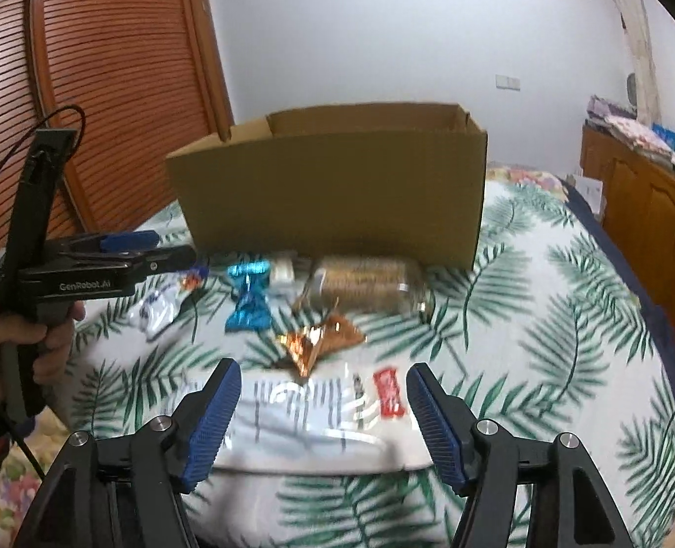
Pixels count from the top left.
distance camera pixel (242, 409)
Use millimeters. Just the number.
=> 156
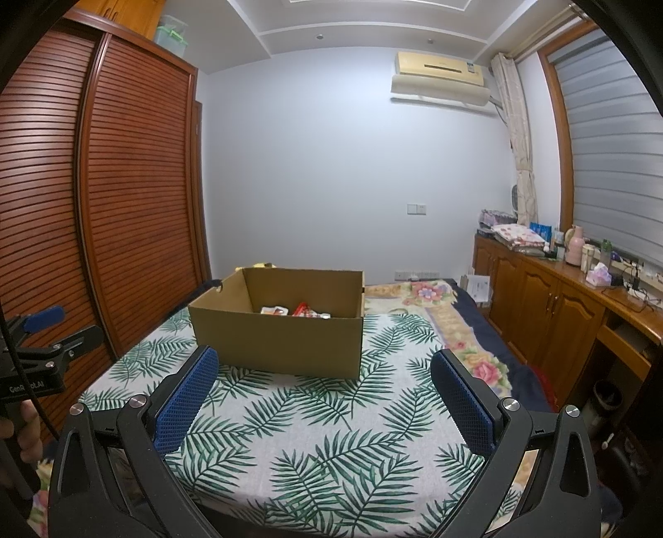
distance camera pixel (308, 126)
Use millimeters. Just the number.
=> 1965
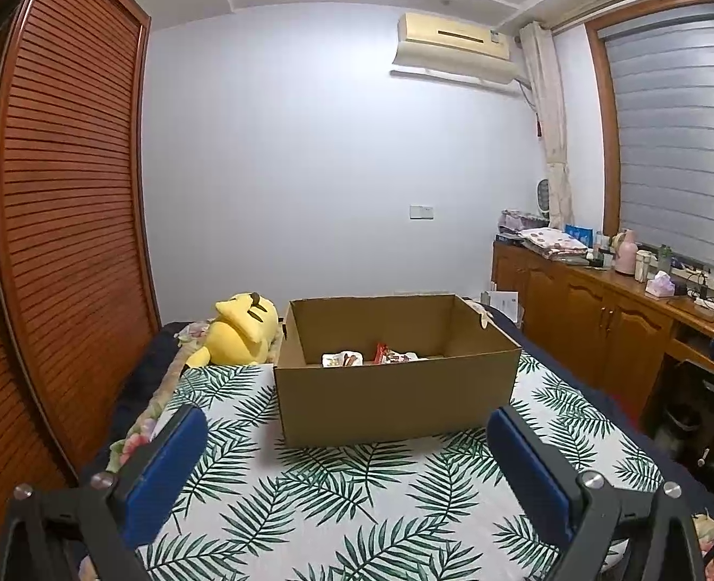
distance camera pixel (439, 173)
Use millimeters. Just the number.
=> 2204
